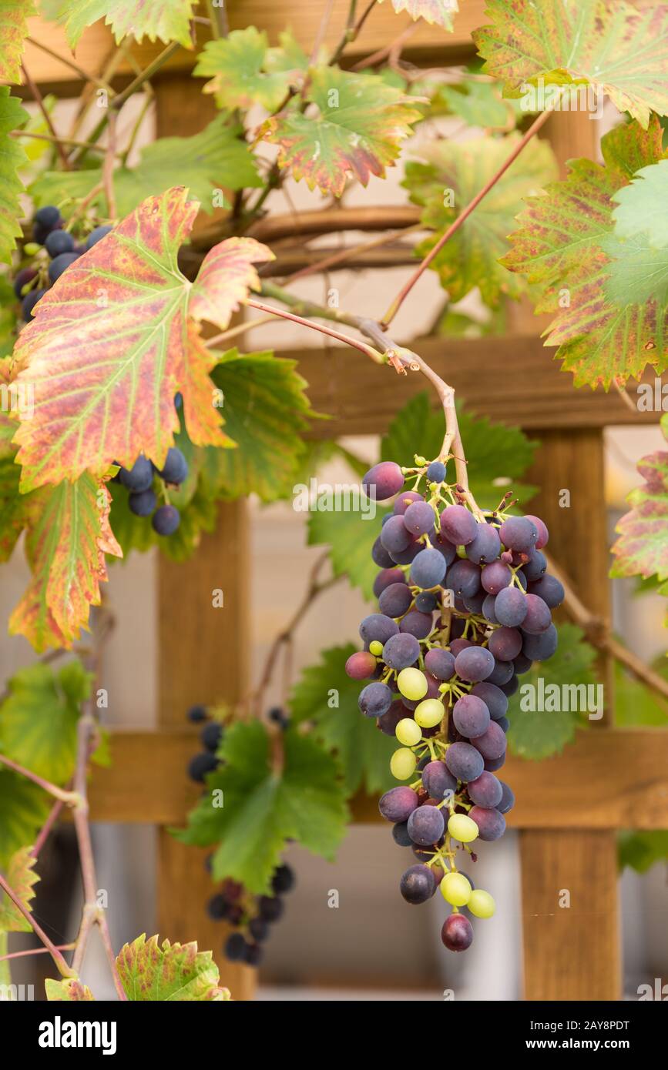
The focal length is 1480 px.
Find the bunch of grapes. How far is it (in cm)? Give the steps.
Position in the image: (448, 671)
Opposite edges: (444, 466), (448, 945)
Size in the image = √((448 - 444)² + (945 - 466)²) = 479 px
Actual size ≈ 18.8 cm
Distance = focal length × actual size / size in the image = 1480 × 18.8 / 479 = 58.1 cm
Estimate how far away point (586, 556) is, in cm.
88.4
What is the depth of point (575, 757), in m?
0.87
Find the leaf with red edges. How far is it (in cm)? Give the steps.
Position in the image: (128, 347)
Opposite edges: (31, 488), (196, 203)
Size in the image = √((196 - 31)² + (488 - 203)²) = 329 px
Actual size ≈ 13.0 cm
Distance = focal length × actual size / size in the image = 1480 × 13.0 / 329 = 58.5 cm
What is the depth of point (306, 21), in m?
0.86
